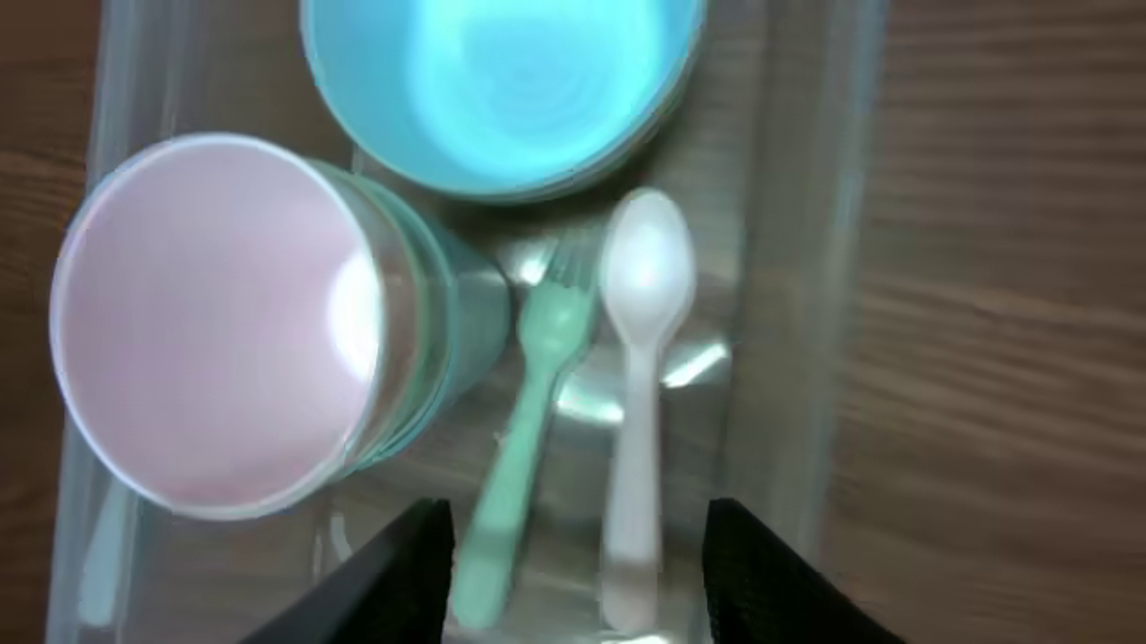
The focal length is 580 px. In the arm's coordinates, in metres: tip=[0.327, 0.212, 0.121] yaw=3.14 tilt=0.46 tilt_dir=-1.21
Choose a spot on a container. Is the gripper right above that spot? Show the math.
Container: pixel (165, 578)
Spot straight below the gripper: (629, 410)
Error right in the image ~ -0.213 m
Error up in the image ~ -0.085 m
Image right, in the arm's axes = (cos(yaw), sin(yaw)) = (cos(3.14), sin(3.14)) = (-1.000, 0.002)
Image up, in the arm's axes = (-sin(yaw), cos(yaw)) = (-0.002, -1.000)
Move = error right * image right + error up * image up = -0.213 * (-1.000, 0.002) + (-0.085) * (-0.002, -1.000) = (0.213, 0.085) m
Target = tip + move = (0.327, 0.212) + (0.213, 0.085) = (0.540, 0.297) m
Distance to move = sqrt(0.213**2 + 0.085**2) = 0.229 m
Lined up (within 0.02 m)? 0.229 >= 0.02, so no
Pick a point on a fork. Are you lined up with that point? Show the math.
Fork: pixel (559, 312)
Spot straight below the gripper: (629, 410)
Error right in the image ~ -0.026 m
Error up in the image ~ 0.038 m
Image right, in the arm's axes = (cos(yaw), sin(yaw)) = (cos(3.14), sin(3.14)) = (-1.000, 0.002)
Image up, in the arm's axes = (-sin(yaw), cos(yaw)) = (-0.002, -1.000)
Move = error right * image right + error up * image up = -0.026 * (-1.000, 0.002) + 0.038 * (-0.002, -1.000) = (0.026, -0.038) m
Target = tip + move = (0.327, 0.212) + (0.026, -0.038) = (0.353, 0.174) m
Distance to move = sqrt(0.026**2 + (-0.038)**2) = 0.046 m
Lined up (within 0.02 m)? 0.046 >= 0.02, so no
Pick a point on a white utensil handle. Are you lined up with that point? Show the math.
White utensil handle: pixel (631, 562)
Spot straight below the gripper: (629, 410)
Error right in the image ~ 0.001 m
Error up in the image ~ -0.059 m
Image right, in the arm's axes = (cos(yaw), sin(yaw)) = (cos(3.14), sin(3.14)) = (-1.000, 0.002)
Image up, in the arm's axes = (-sin(yaw), cos(yaw)) = (-0.002, -1.000)
Move = error right * image right + error up * image up = 0.001 * (-1.000, 0.002) + (-0.059) * (-0.002, -1.000) = (-0.001, 0.059) m
Target = tip + move = (0.327, 0.212) + (-0.001, 0.059) = (0.326, 0.271) m
Distance to move = sqrt((-0.001)**2 + 0.059**2) = 0.059 m
Lined up (within 0.02 m)? 0.059 >= 0.02, so no
